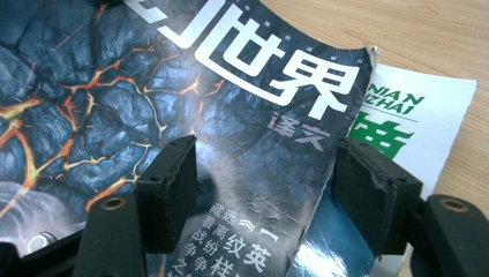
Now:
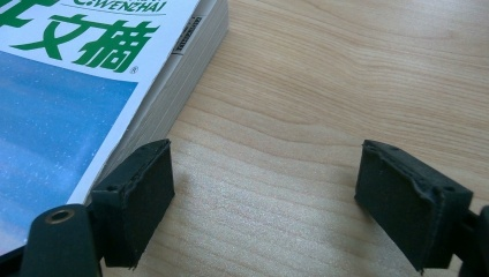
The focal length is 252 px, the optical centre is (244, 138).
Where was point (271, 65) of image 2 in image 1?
out of view
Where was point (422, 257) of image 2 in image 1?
on the gripper
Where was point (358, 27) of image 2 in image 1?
out of view
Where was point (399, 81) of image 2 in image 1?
out of view
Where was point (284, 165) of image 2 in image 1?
out of view
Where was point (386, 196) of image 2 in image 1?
on the gripper
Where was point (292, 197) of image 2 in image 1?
out of view
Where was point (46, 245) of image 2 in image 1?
on the gripper
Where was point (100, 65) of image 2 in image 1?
hidden
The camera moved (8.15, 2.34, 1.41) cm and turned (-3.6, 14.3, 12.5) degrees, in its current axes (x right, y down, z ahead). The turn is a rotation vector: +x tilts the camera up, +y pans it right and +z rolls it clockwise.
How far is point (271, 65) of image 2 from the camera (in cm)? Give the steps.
Match in image 1: out of view, so can't triangulate
Depth ~ 13.6 cm
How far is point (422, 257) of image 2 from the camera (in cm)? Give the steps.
Match in image 1: it moves with the camera, so can't triangulate
Depth ~ 6.1 cm
